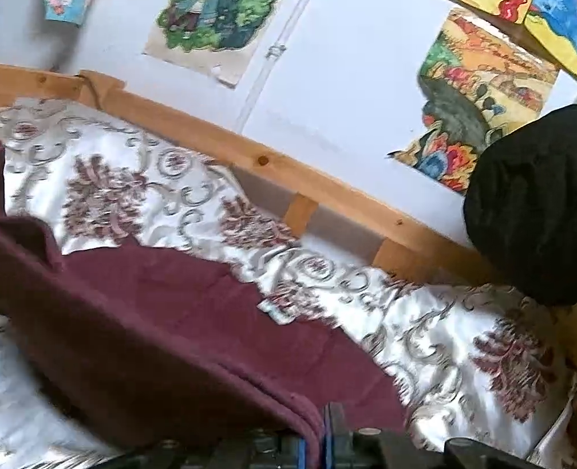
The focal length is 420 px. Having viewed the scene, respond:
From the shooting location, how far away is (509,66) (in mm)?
741

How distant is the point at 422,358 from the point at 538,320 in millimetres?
227

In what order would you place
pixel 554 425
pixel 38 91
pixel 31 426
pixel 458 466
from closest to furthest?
1. pixel 458 466
2. pixel 31 426
3. pixel 554 425
4. pixel 38 91

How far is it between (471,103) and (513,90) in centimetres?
9.8

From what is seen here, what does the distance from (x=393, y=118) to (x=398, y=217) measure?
8.11 inches

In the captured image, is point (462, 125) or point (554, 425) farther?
point (462, 125)

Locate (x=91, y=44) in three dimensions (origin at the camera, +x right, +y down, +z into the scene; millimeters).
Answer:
(-487, -491, 906)

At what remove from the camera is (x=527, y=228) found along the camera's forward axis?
0.492 meters

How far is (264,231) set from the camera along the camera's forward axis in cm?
77.5

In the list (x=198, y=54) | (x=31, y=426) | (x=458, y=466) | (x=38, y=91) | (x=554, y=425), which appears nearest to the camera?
(x=458, y=466)

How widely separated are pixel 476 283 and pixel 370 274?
0.212 meters

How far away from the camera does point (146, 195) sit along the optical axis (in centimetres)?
68.1

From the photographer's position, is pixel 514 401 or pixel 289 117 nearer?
pixel 514 401

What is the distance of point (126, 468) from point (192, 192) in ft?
2.310

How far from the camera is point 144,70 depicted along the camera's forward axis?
889 millimetres

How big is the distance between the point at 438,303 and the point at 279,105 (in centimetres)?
49.9

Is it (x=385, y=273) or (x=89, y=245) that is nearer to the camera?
(x=89, y=245)

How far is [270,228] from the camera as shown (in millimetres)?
786

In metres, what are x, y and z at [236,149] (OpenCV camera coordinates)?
(-0.101, -0.167, 0.811)

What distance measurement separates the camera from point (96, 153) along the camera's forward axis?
634 millimetres

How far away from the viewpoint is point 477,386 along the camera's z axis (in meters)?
0.494

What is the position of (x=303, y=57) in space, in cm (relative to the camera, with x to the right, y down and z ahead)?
(2.5, -36.8, 82.7)

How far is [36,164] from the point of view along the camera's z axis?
0.540 meters
